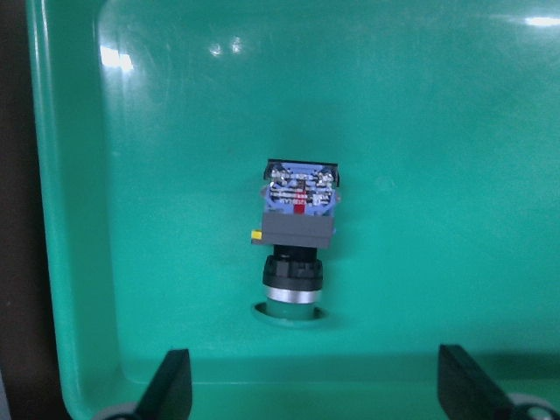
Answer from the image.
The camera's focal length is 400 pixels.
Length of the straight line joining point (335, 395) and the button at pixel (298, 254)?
about 8.5 cm
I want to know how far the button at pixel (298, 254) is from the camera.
about 18.8 cm
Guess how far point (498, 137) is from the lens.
about 20.3 cm
